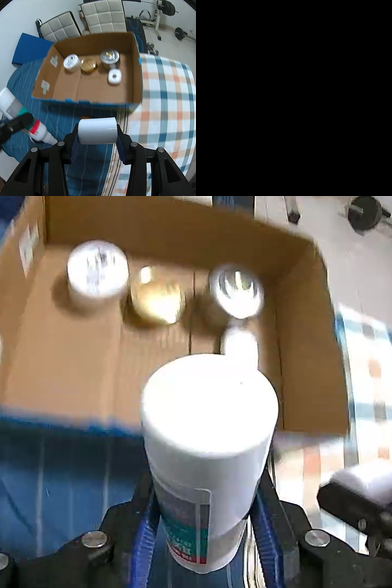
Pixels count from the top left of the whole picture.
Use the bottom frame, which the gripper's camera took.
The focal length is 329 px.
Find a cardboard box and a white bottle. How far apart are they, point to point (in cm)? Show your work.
Cardboard box: at (71, 367), depth ≈ 32.3 cm
White bottle: at (209, 449), depth ≈ 7.7 cm
Offset across the image ≈ 14.3 cm
Depth offset = 32.3 - 7.7 = 24.6 cm
Distance = √(offset across the image² + depth offset²) = √(14.3² + 24.6²) = 28.5 cm
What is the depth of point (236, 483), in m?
0.086
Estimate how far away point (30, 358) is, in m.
0.311
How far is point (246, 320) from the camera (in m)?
0.373
